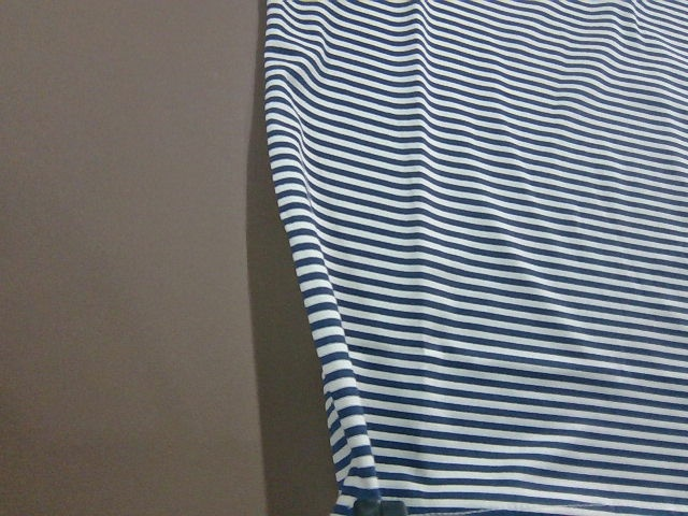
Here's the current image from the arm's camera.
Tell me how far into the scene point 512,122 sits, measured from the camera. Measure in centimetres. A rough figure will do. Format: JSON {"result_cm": 27}
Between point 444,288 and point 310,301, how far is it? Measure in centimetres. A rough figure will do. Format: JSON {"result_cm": 7}
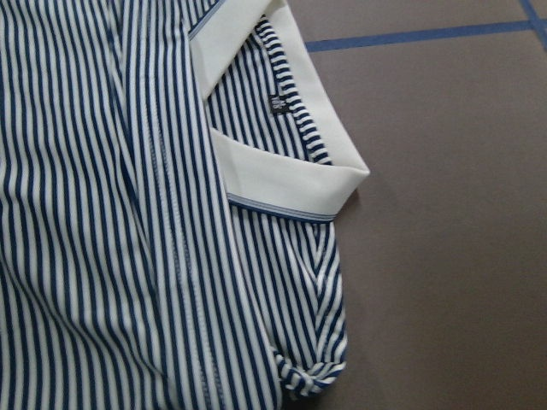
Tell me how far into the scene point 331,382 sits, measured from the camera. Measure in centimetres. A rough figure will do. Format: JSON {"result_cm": 21}
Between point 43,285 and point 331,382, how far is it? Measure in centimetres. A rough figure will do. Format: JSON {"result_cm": 17}
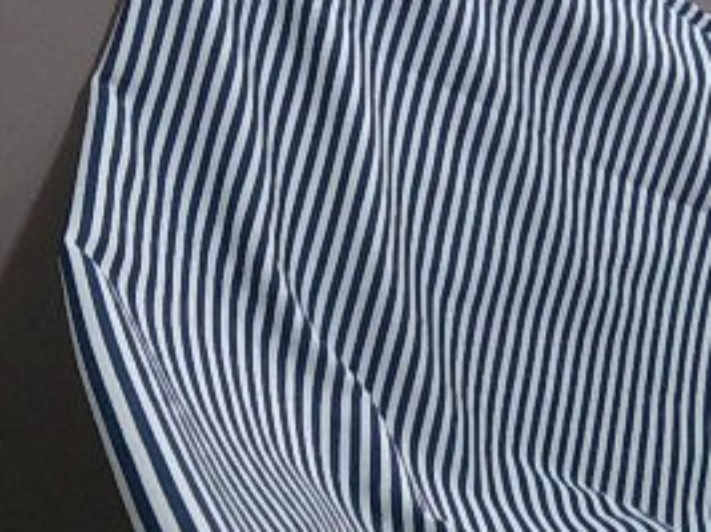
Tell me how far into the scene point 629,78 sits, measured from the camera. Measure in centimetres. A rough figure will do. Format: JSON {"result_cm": 46}
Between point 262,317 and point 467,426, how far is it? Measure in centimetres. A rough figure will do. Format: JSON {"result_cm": 8}
